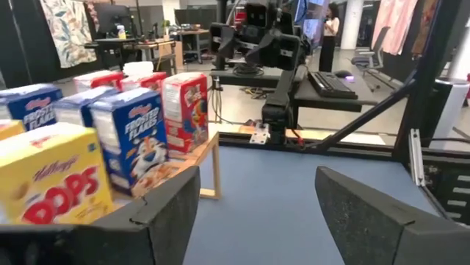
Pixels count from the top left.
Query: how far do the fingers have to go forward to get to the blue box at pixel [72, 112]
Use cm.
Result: About 15.8cm
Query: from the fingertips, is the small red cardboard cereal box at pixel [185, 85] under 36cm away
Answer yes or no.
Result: Yes
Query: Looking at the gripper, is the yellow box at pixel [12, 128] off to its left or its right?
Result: Left
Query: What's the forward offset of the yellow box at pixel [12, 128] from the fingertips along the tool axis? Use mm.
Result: About 82mm
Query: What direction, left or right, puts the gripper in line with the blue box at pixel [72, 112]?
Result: Left
